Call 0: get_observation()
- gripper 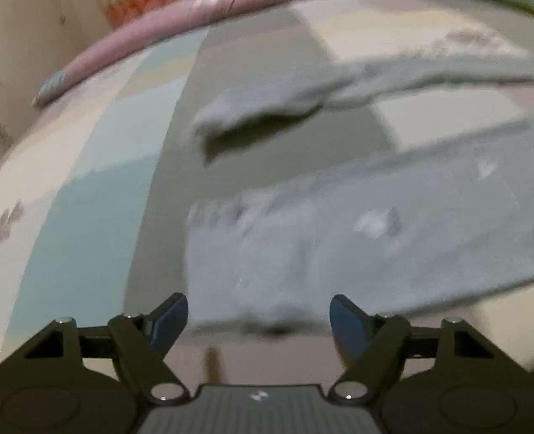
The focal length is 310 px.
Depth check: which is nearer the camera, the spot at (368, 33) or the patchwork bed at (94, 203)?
The patchwork bed at (94, 203)
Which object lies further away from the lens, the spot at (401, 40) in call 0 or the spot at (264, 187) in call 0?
The spot at (401, 40) in call 0
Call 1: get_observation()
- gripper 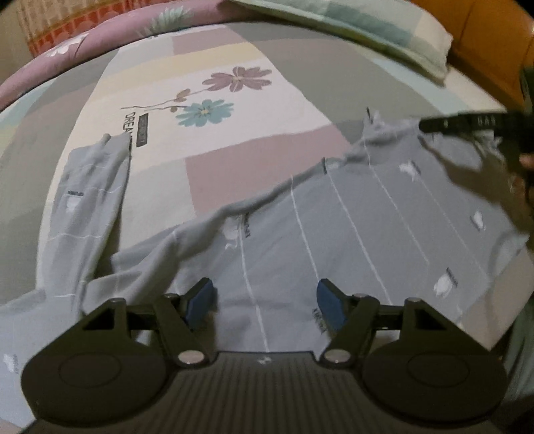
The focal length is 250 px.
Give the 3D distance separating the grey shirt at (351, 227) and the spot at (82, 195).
About 25.2 cm
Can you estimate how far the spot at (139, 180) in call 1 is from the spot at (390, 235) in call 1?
About 23.1 cm
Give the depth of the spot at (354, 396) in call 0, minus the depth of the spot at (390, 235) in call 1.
-13.0 cm
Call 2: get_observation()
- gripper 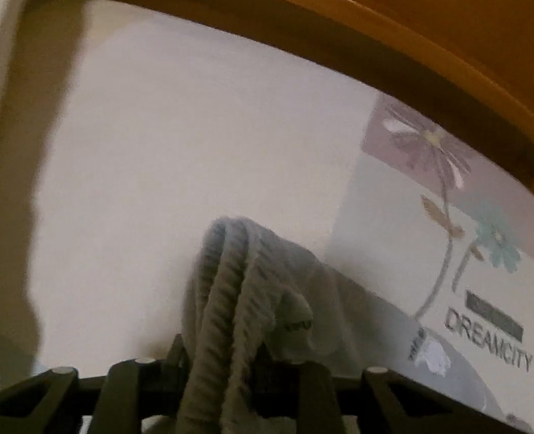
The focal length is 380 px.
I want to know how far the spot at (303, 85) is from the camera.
About 37.1 cm
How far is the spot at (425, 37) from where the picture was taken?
About 31.1 cm
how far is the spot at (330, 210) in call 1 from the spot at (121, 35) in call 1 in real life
About 85.1 cm
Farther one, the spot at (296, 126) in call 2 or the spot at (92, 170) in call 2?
The spot at (296, 126) in call 2
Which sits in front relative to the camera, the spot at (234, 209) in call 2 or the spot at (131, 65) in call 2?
The spot at (234, 209) in call 2
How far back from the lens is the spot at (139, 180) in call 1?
About 21.9 cm
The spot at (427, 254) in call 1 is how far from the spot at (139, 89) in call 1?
About 45.2 cm
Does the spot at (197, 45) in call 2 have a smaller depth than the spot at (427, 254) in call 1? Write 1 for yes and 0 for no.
0
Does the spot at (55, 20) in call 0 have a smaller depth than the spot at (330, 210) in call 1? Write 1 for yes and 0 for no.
0
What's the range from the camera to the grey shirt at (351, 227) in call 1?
About 18.8 cm
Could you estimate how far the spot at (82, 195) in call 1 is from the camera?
About 20.0 cm
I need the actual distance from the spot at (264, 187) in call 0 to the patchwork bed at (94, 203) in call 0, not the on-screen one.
About 20.4 cm
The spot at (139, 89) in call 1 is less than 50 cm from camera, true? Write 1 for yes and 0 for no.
1
